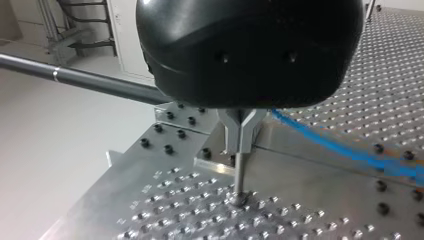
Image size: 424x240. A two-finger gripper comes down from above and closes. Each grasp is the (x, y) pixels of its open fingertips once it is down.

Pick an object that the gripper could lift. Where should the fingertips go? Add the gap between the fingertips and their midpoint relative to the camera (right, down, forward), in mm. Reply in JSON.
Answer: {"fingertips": [[219, 178], [256, 198]], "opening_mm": 39, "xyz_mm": [20, 52, 268]}

